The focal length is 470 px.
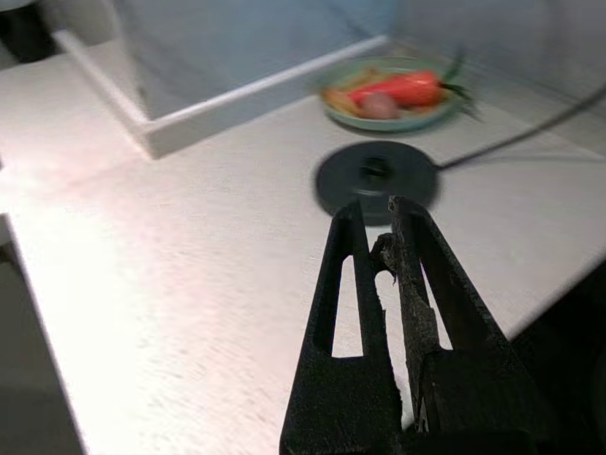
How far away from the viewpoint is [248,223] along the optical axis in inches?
19.88

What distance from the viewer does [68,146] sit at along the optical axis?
26.70 inches

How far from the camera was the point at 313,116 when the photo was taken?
2.131 feet

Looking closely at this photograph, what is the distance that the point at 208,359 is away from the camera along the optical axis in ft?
1.274

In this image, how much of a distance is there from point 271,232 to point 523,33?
1.287 feet

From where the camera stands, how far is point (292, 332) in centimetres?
39.5

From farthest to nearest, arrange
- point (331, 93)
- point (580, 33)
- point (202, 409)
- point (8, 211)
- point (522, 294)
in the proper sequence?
point (331, 93), point (8, 211), point (580, 33), point (522, 294), point (202, 409)

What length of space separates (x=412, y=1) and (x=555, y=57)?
0.235m

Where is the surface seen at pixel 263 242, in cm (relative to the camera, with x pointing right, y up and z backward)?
(-3.8, -1.5, -47.8)

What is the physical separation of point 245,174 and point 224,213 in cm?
7.1

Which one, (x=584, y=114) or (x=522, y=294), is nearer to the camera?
(x=522, y=294)

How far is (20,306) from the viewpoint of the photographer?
665mm

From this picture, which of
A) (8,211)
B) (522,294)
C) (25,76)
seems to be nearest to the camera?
(522,294)

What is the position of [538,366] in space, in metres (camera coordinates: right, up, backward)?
(0.178, -0.106, -0.339)

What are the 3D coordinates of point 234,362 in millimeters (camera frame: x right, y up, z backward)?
(-54, -108, -382)

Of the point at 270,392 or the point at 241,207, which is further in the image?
the point at 241,207

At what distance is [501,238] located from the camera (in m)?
0.442

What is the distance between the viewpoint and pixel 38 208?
22.67 inches

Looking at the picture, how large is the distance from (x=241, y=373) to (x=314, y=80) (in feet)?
1.518

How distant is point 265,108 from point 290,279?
0.321 metres

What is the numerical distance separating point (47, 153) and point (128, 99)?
0.429 ft

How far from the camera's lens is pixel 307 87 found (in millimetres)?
689

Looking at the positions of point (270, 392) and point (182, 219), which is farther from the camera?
point (182, 219)
